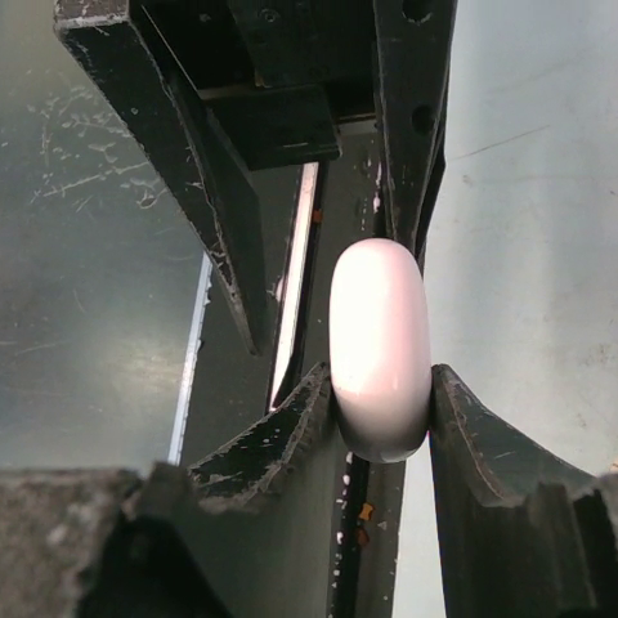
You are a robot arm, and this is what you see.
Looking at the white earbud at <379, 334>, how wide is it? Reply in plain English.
Somewhere near 0.9 inches.
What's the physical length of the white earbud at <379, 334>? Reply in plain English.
About 2.0 inches, I think.
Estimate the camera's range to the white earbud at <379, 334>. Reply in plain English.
The camera is 4.7 inches from the white earbud at <379, 334>.
